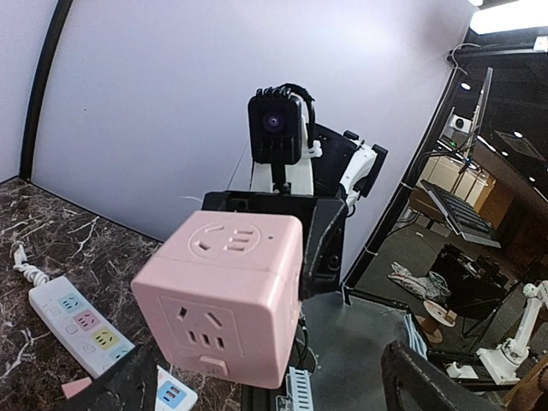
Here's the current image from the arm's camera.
For alignment with the pink socket cube @ (216, 293), the direction of travel is left.
Counting only the direction the gripper points, the pink socket cube @ (216, 293) is ahead of the jaw tips by 1.2 cm.
The distance separating the white power strip @ (82, 330) from the fingertips is 38.9 cm.
